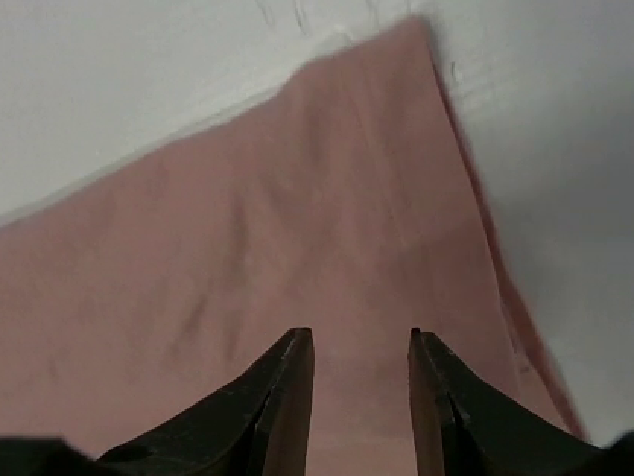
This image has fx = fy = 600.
Depth-wise, along the approach, the pink cloth @ <324, 212> lies in front of the fingers by 57 mm.
The horizontal offset in the image from the tool tip to the pink cloth @ <324, 212> is 11 mm to the left.
